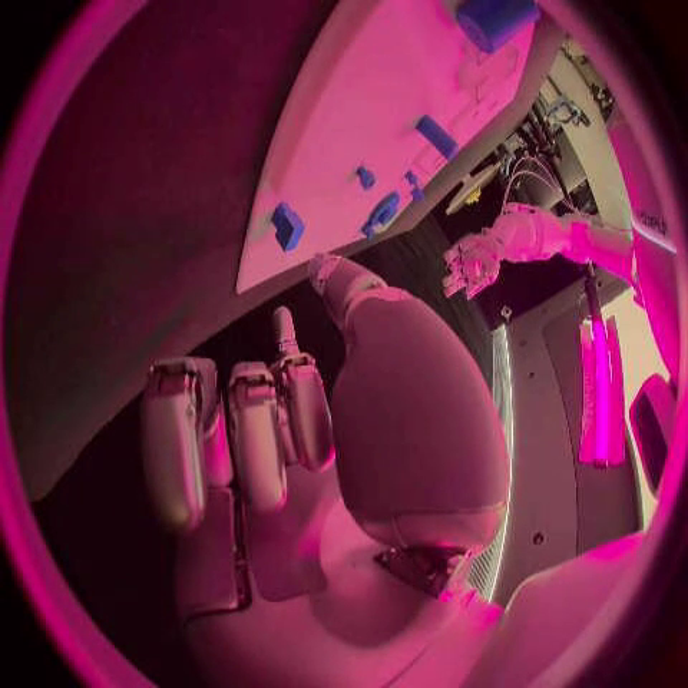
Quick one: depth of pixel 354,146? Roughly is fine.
about 0.11 m

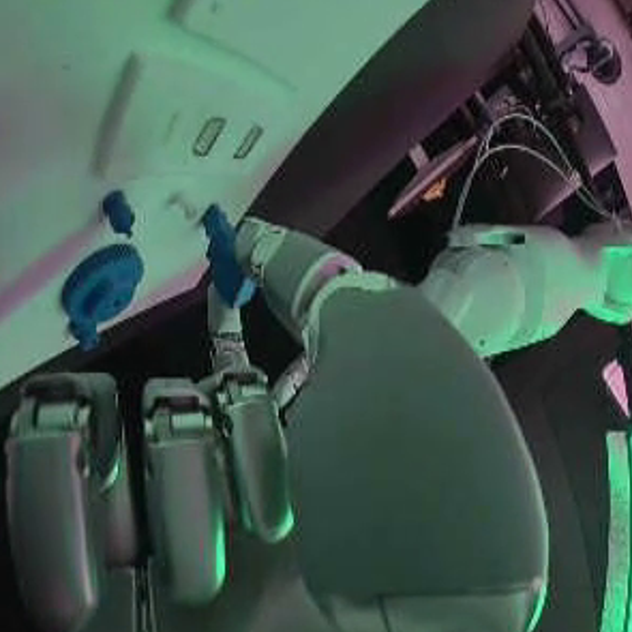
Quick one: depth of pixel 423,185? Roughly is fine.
about 1.41 m

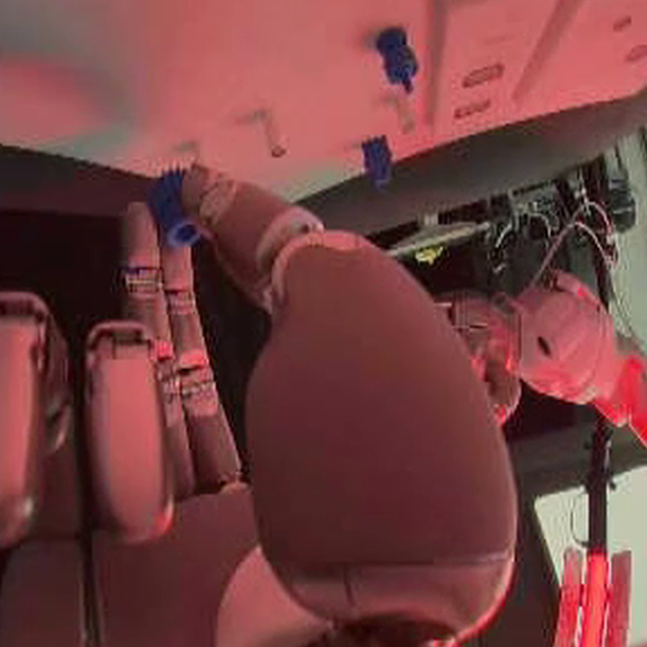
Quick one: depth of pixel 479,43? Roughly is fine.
about 0.11 m

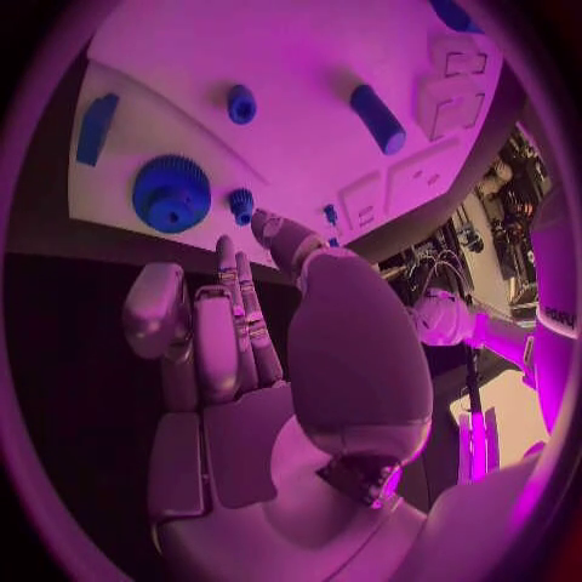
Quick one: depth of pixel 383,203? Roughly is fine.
about 0.20 m

